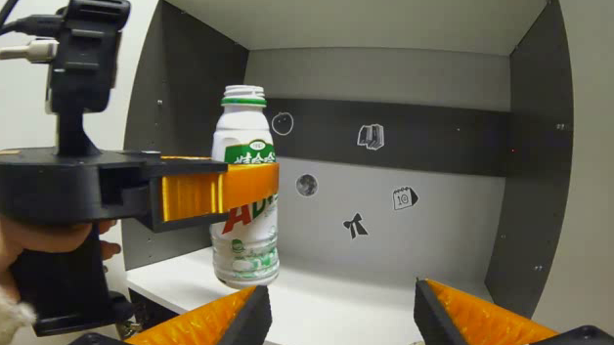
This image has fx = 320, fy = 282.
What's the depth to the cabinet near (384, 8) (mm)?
Approx. 338 mm
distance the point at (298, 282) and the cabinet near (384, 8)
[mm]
Approx. 455 mm
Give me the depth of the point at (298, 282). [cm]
Approx. 44.9 cm
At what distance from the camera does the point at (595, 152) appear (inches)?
Approx. 5.4 in
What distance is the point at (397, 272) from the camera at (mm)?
Approx. 478 mm
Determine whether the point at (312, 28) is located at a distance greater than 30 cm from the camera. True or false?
True
